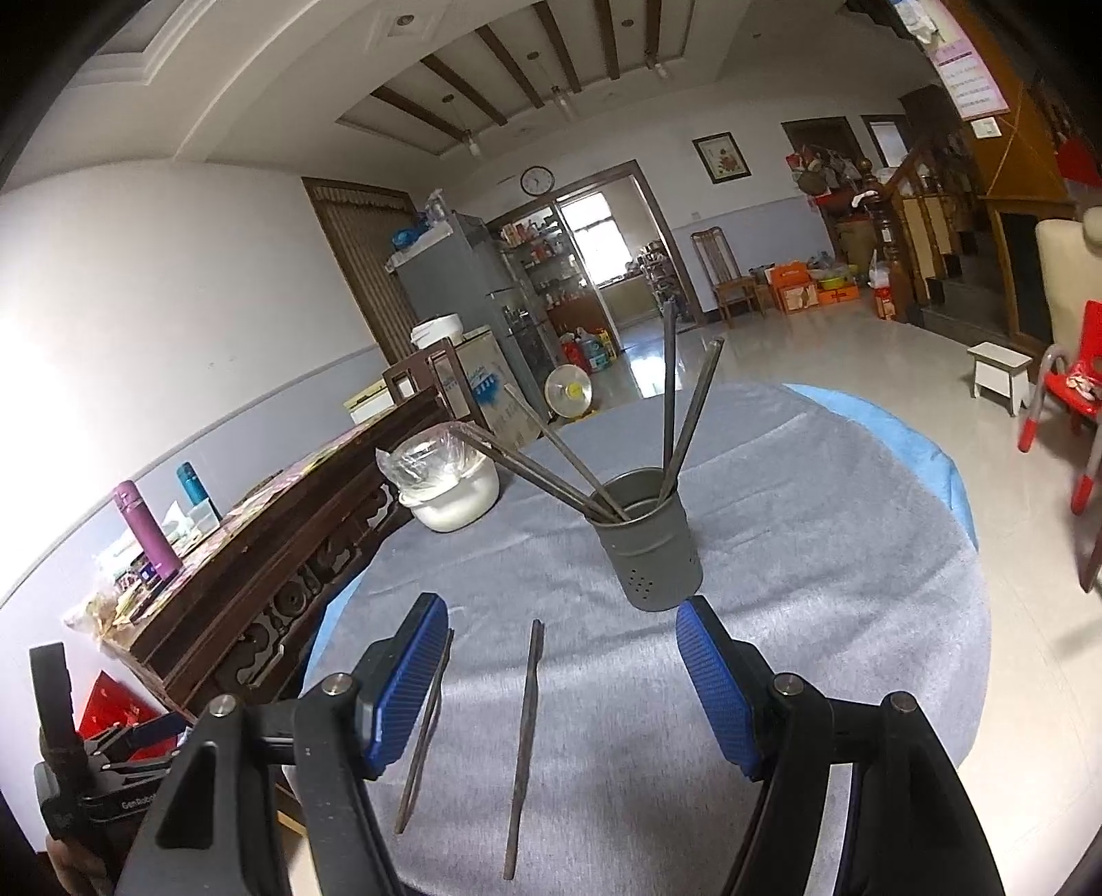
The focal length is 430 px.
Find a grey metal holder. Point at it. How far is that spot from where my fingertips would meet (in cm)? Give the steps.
Where the fingertips would meet: at (560, 603), depth: about 12.9 cm
Grey metal holder: at (652, 552), depth: about 32.1 cm
Forward = object depth - fingertip depth = 32.1 - 12.9 = 19.2 cm
Right of the fingertips: about 7.3 cm
Down from the fingertips: about 1.5 cm
Distance = sqrt(forward^2 + right^2 + down^2) = sqrt(19.2^2 + 7.3^2 + 1.5^2) = 20.6 cm
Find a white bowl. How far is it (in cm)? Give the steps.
Location: (472, 495)
Edge pixels: (416, 516), (499, 479)
Apparent size = sqrt((499 - 416)^2 + (516 - 479)^2) = 91 px
Real size: about 15.3 cm
Depth = focal length * real size / apparent size = 430 * 15.3 / 91 = 72.3 cm
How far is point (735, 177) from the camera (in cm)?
328.8
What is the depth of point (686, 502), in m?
0.474
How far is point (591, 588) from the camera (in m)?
0.416
